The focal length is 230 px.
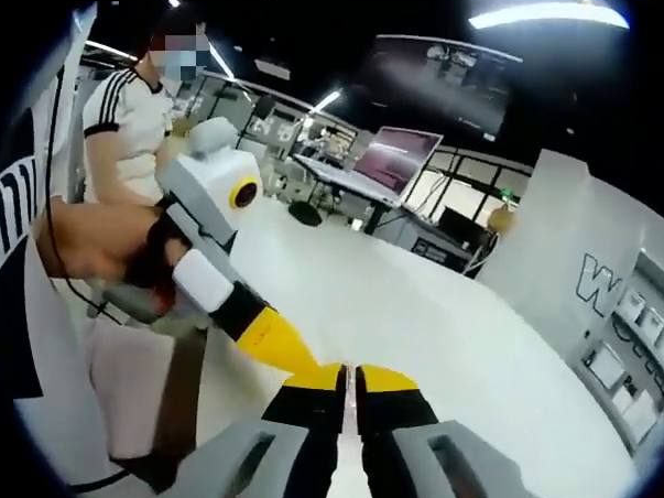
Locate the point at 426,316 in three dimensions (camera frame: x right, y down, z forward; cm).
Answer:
(14.0, 10.0, 31.4)

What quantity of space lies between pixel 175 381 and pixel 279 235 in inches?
14.07

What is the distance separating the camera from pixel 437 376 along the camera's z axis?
0.655ft

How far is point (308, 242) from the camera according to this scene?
0.463 metres

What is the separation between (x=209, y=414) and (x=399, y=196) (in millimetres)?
611

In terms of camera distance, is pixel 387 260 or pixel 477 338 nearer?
pixel 477 338

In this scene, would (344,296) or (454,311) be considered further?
(454,311)

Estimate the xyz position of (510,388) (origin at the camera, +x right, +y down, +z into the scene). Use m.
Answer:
(0.220, 0.172, 0.185)

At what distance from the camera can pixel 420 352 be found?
0.234 m

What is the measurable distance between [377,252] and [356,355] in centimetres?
34.6

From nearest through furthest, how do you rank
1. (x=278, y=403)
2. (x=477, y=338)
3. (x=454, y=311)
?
(x=278, y=403), (x=477, y=338), (x=454, y=311)

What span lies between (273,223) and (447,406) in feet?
1.565

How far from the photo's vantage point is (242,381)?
146 mm

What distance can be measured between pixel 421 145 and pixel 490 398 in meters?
0.600

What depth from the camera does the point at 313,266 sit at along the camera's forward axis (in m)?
0.373

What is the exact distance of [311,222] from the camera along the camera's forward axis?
22.72 inches

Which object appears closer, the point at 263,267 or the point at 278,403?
the point at 278,403

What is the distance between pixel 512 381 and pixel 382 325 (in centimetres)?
20.4

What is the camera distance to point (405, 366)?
0.681ft

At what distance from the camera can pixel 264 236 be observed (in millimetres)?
433

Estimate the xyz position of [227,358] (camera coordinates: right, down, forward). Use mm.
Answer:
(-87, 88, 161)

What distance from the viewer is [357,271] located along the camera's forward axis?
1.308ft

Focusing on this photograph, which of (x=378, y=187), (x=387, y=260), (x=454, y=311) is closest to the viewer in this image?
(x=454, y=311)
